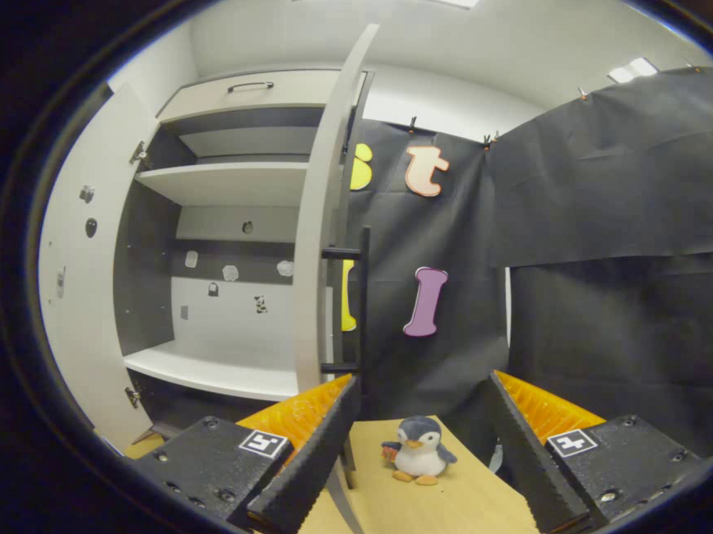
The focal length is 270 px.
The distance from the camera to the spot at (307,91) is forty-three centimetres.
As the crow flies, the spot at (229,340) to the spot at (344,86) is sixty-eight centimetres.
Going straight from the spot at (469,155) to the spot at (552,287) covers eighty-two centimetres.
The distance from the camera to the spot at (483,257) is one hundred three centimetres.
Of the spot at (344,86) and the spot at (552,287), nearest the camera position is the spot at (344,86).
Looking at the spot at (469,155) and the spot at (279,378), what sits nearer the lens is the spot at (279,378).
